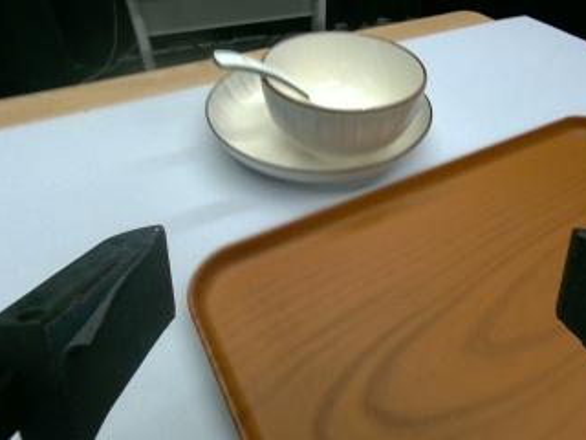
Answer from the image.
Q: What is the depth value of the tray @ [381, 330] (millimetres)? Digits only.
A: 215
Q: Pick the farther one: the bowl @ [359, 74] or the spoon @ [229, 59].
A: bowl
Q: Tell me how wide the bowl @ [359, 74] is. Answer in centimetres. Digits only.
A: 10.3
